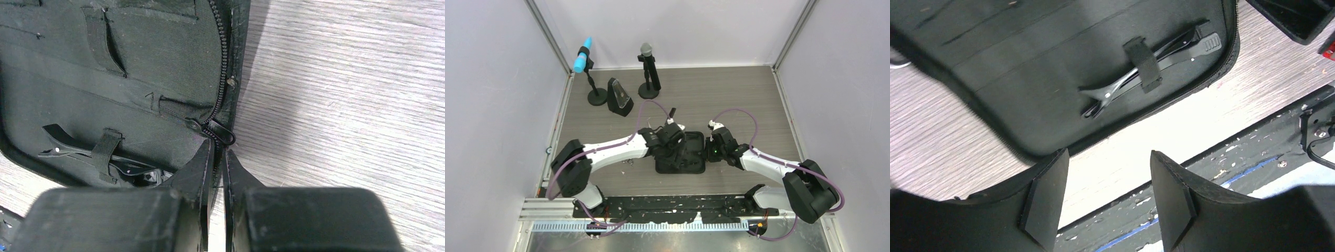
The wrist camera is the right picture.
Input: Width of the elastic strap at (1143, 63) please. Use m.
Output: Around 0.017 meters, I'd say.
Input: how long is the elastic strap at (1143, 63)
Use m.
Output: Around 0.044 meters long.
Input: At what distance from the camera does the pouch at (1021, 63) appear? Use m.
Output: Estimated at 0.166 meters.
